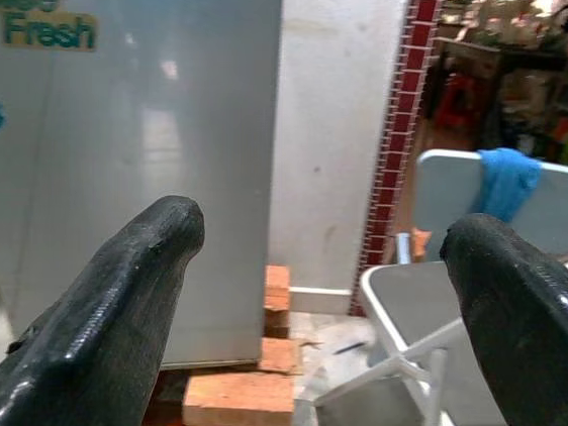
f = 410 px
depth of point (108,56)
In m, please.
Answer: 0.550 metres
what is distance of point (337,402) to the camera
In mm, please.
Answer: 1018 millimetres
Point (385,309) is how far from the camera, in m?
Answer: 0.735 metres
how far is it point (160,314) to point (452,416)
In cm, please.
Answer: 59.8 centimetres
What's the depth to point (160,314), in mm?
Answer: 79 millimetres
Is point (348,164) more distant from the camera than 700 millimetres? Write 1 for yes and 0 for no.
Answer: 1
